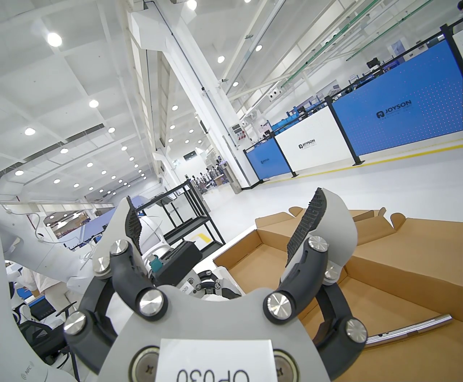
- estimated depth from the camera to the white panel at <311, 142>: 2.83 m
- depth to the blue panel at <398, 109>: 1.83 m
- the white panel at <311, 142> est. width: 1.02 m
